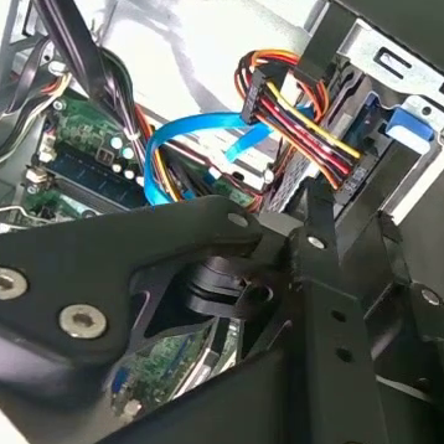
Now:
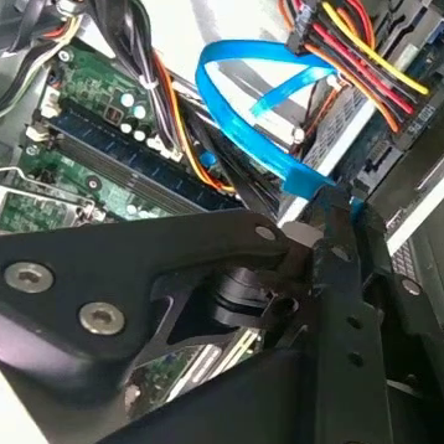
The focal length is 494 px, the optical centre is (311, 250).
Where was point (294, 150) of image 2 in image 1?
[265, 190]
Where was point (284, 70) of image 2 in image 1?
hidden
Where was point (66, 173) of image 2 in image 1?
[64, 208]
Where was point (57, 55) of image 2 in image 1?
[52, 105]
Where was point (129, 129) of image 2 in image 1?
[120, 169]
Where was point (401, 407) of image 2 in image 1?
on the gripper
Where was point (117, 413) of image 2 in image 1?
on the gripper
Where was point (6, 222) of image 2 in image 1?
hidden
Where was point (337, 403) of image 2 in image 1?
on the gripper
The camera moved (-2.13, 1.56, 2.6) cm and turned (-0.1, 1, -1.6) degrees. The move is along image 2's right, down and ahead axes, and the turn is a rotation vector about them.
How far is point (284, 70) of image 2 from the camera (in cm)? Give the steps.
Match in image 1: hidden, so can't triangulate
Estimated depth ≈ 30.7 cm
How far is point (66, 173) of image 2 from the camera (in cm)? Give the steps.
Match in image 1: (64, 208)
Lens distortion: small
Corrected for the turn = (64, 208) rotated by (0.1, -1, 1.6) degrees = (54, 200)
Disparity in y = 200 - 173 = 27 px
Pixels from centre = 200 - 250 = -50 px
Depth = (focal length * move down - pixels from centre * move ahead) / disparity = (494 * 1.56 - (-50) * 2.6) / 27 = (770.64 - (-130)) / 27 = 900.64 / 27 = 33.4 cm
